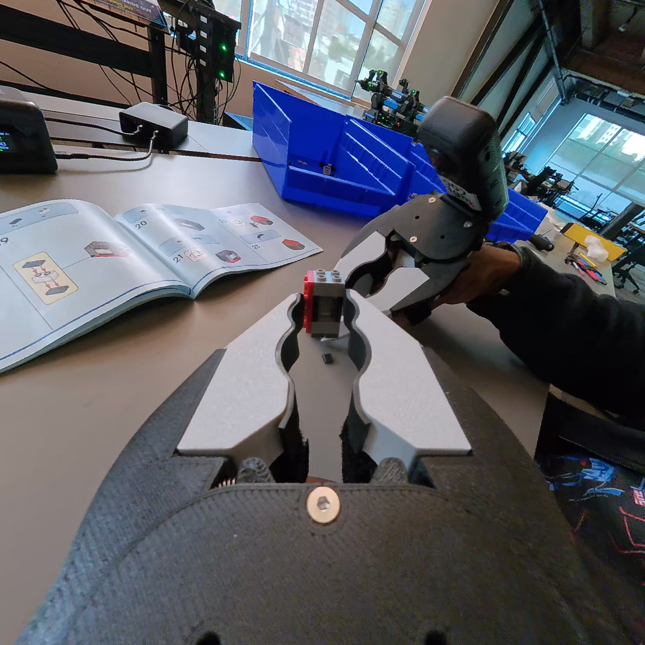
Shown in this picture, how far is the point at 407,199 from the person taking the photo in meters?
0.488

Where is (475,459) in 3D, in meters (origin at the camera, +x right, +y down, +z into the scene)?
(0.035, 0.031, 0.061)

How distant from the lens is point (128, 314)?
198mm

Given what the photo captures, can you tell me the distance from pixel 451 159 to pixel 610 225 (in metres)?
2.117

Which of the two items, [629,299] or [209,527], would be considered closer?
[209,527]

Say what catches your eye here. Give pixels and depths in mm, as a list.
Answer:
- table [104, 401]: 155 mm
- small grey-and-red brick assembly [324, 307]: 146 mm

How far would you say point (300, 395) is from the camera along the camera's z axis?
200 mm

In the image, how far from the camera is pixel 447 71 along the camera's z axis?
4.124 meters

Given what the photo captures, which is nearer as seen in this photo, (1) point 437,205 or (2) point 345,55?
(1) point 437,205

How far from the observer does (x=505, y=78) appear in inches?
193.73

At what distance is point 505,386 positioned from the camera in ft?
0.955

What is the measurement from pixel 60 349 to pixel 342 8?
4029mm

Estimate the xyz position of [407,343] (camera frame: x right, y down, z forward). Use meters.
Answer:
(0.030, 0.007, 0.096)

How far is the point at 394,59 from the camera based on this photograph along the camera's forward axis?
350.2 centimetres

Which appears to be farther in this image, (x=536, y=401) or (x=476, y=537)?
(x=536, y=401)

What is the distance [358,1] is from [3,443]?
424.4cm

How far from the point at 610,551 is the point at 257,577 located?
0.852 ft

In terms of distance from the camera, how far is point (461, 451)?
6.3 centimetres
